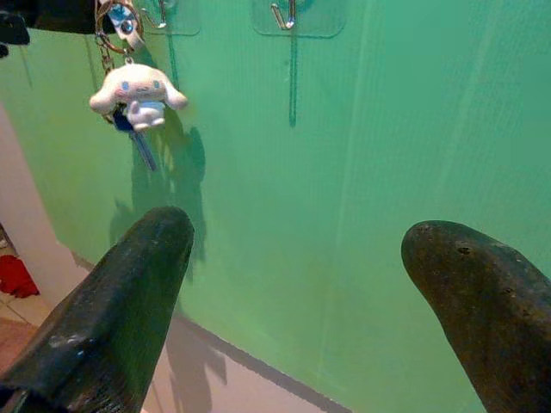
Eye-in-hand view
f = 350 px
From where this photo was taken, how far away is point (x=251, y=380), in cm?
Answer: 41.4 centimeters
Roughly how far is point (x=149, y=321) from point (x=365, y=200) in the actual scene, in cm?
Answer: 17.0 centimeters
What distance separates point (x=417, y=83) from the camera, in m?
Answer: 0.175 meters
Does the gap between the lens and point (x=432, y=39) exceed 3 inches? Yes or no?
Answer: Yes
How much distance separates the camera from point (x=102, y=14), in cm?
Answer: 19.3 centimeters
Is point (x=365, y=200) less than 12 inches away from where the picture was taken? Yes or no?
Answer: Yes
